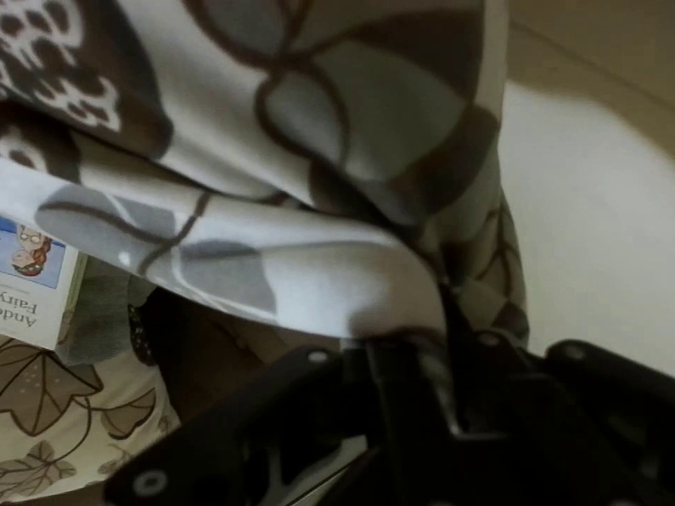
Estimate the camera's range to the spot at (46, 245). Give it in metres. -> 0.464
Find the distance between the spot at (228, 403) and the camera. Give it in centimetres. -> 10.2
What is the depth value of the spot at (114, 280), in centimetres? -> 56.2
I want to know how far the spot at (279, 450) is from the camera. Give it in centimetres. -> 10.6
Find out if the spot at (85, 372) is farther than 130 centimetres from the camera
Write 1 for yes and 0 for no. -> 0
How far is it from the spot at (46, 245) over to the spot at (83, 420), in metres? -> 0.222
